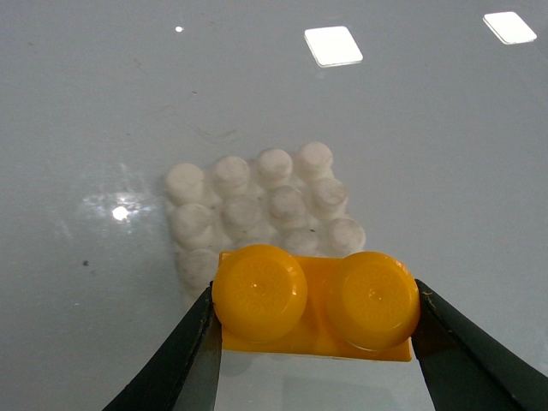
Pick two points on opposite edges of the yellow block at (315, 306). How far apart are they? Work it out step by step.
Physical span ≈ 2.8 cm
Edges: (312, 355), (318, 258)
Span in the image = sqrt((318 - 312)^2 + (355 - 258)^2) = 97 px
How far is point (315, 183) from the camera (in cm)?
24.1
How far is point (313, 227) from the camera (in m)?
0.231
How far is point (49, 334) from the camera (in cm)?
20.2
